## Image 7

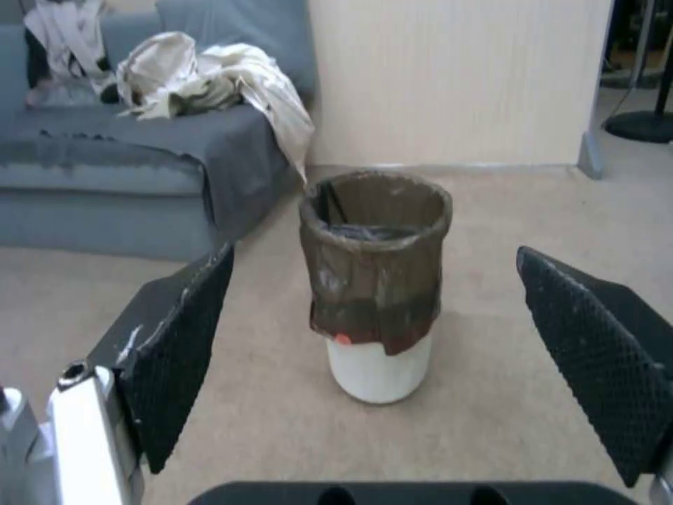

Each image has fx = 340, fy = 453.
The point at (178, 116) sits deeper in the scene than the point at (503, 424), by 0.581 m.
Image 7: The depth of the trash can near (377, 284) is 0.491 m.
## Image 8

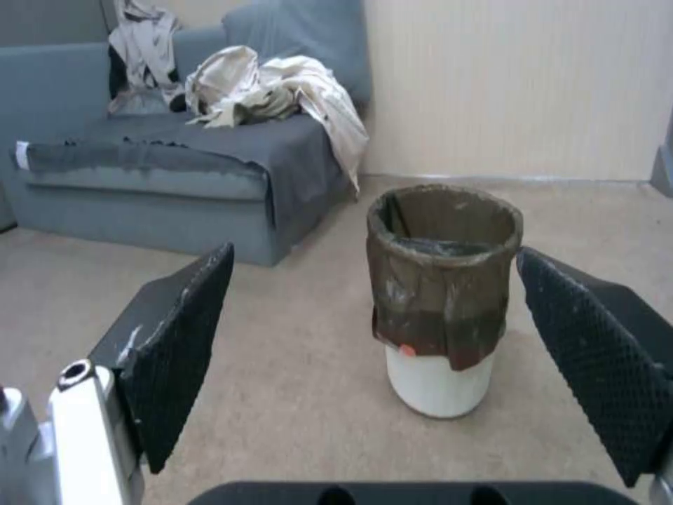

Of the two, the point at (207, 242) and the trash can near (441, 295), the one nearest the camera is the trash can near (441, 295).
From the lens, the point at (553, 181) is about 1.371 m away.
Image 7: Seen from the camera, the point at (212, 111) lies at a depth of 1.152 m.
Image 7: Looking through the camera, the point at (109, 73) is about 1.533 m away.
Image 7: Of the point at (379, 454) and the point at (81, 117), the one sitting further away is the point at (81, 117).
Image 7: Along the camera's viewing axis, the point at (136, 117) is 1.170 m out.
